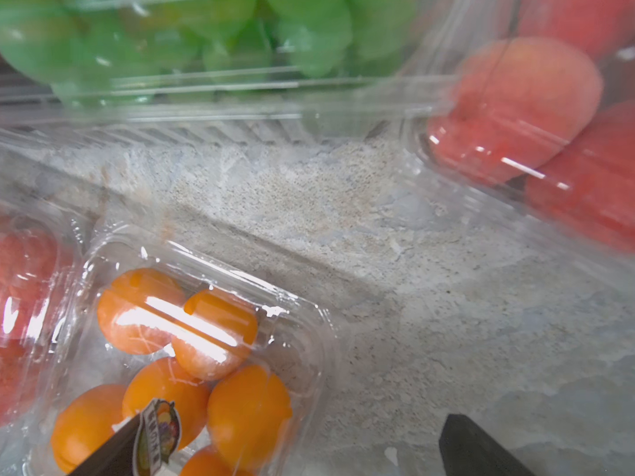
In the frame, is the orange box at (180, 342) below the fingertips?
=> Nope.
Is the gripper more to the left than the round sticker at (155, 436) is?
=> Nope
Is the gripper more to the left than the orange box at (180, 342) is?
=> Nope
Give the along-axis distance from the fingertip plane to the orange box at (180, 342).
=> The orange box at (180, 342): 1.1 in.
